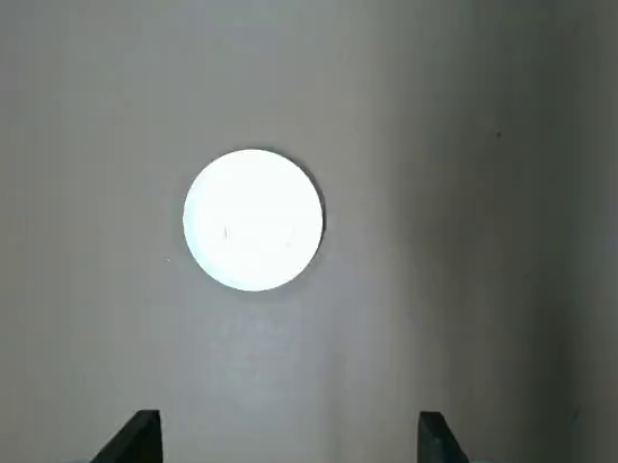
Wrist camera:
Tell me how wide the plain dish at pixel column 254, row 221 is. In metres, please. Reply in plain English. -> To fit around the plain dish at pixel column 254, row 221, the fingers should spread 0.189 metres.
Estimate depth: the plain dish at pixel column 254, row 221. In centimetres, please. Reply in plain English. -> From the viewpoint of this photo, the plain dish at pixel column 254, row 221 is 59.0 centimetres away.
